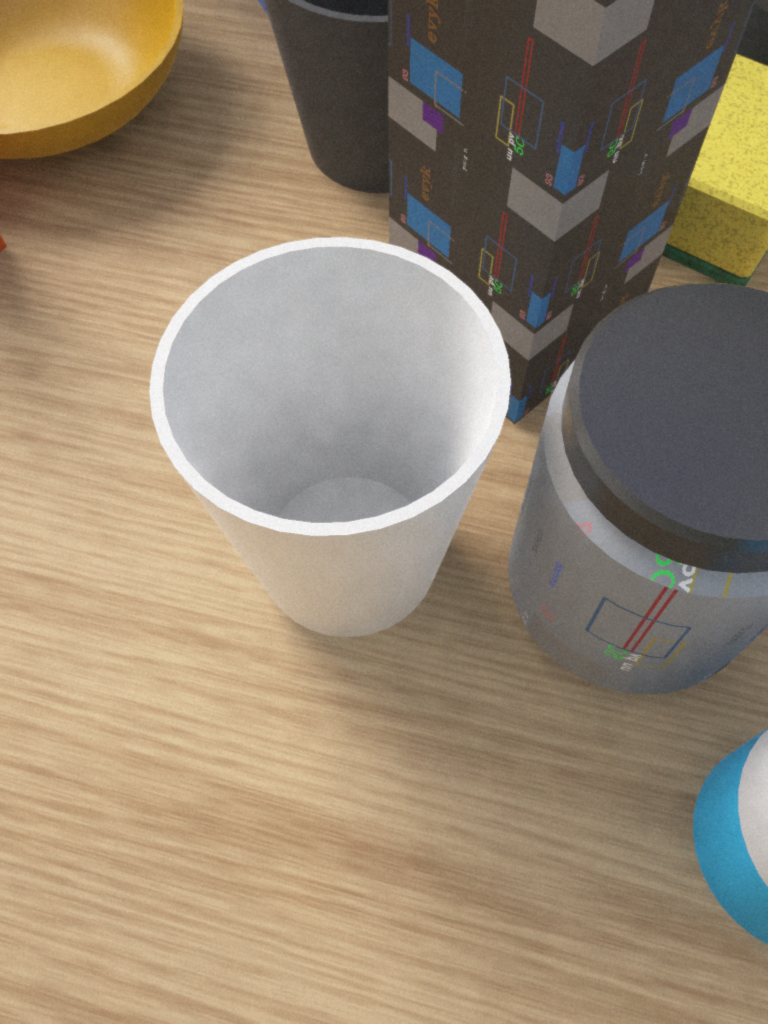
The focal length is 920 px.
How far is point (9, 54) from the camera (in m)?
0.42
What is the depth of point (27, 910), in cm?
26.1
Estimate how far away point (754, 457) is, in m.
0.20
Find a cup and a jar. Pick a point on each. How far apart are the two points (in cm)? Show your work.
Cup: pixel (333, 420), depth ≈ 29.4 cm
Jar: pixel (652, 494), depth ≈ 20.0 cm
Offset in the image plane ≈ 7.9 cm
Depth offset = 29.4 - 20.0 = 9.4 cm
Distance = √(offset in the image plane² + depth offset²) = √(7.9² + 9.4²) = 12.3 cm
